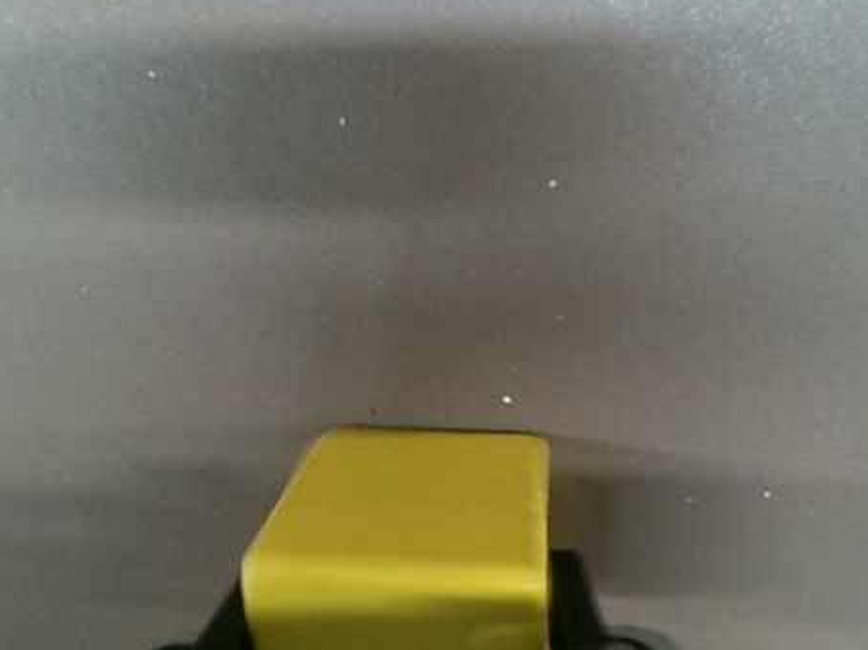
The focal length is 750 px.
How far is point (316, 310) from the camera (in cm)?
16.0
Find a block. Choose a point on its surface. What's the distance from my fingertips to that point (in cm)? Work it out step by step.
Where the fingertips would meet: at (415, 589), depth ≈ 16.4 cm
Block: at (393, 570), depth ≈ 12.2 cm
Forward = object depth - fingertip depth = 12.2 - 16.4 = -4.2 cm
Right of the fingertips ≈ -0.1 cm
Down from the fingertips ≈ -1.8 cm
Distance = √(forward² + right² + down²) = √((-4.2)² + (-0.1)² + (-1.8)²) = 4.6 cm
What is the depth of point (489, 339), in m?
0.157
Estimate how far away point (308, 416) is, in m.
0.168
